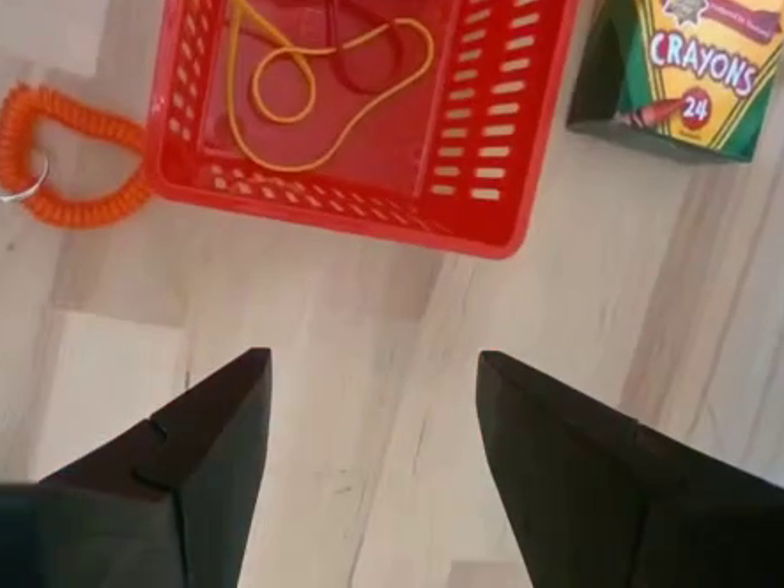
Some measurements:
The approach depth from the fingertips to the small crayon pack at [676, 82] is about 14 cm.
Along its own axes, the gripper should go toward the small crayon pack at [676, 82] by 12 cm right and 5 cm up.
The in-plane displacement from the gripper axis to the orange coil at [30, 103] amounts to 10 cm left and 4 cm up.
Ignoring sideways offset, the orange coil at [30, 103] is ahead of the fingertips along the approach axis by 9 cm.
